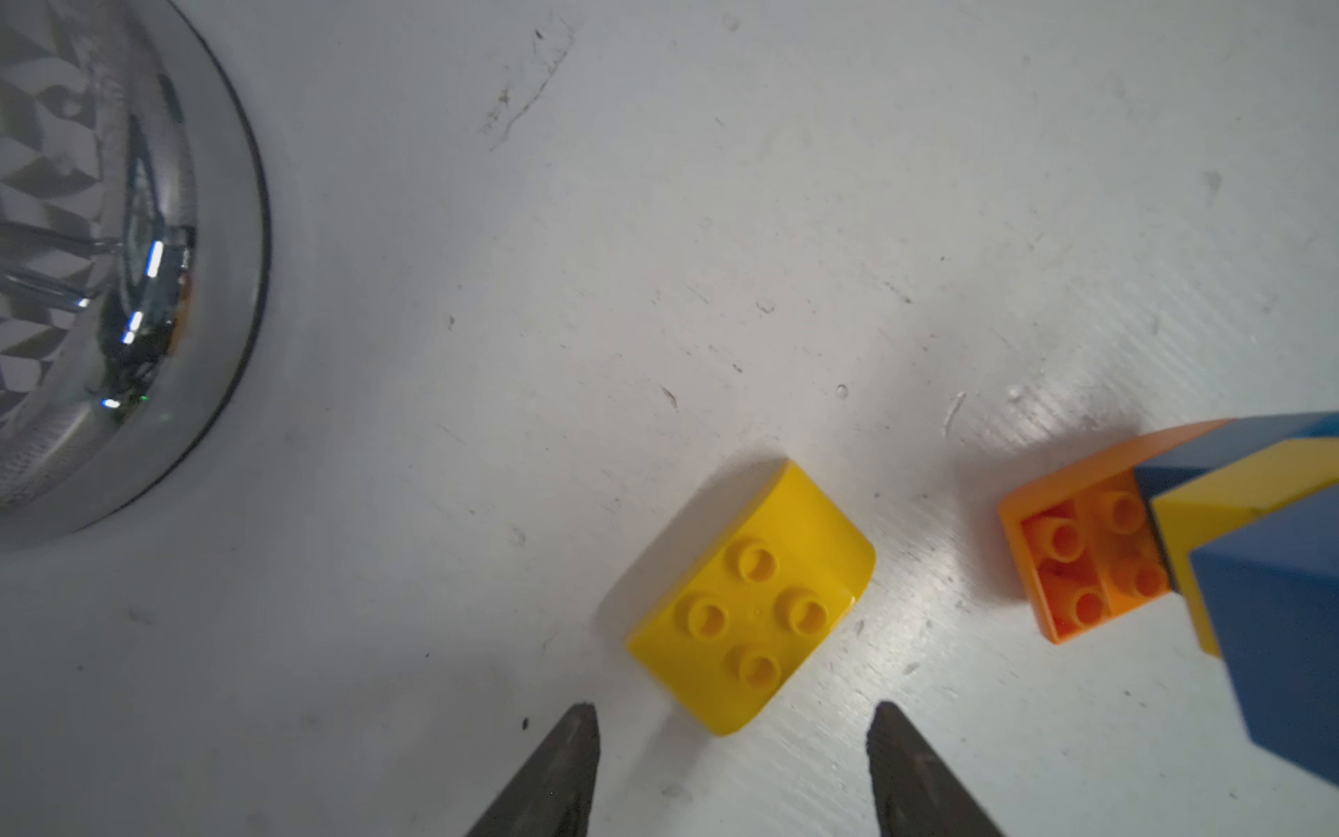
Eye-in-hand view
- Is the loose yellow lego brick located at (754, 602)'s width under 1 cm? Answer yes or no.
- no
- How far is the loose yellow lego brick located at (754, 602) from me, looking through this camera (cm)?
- About 10.6 cm.
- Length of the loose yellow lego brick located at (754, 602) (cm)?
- 5.6 cm end to end.
